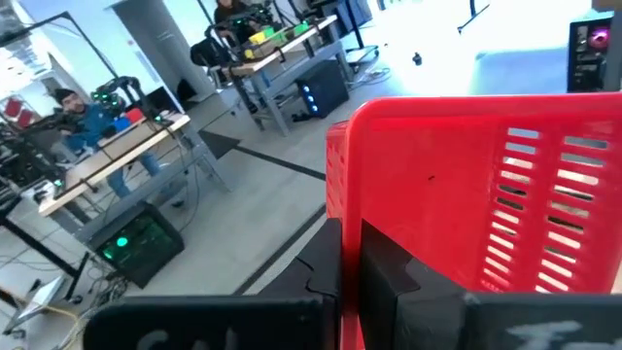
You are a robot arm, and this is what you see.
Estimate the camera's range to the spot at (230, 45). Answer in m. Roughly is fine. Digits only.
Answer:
3.6
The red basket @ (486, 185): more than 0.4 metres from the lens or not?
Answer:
no
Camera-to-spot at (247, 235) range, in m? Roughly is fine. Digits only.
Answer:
2.5
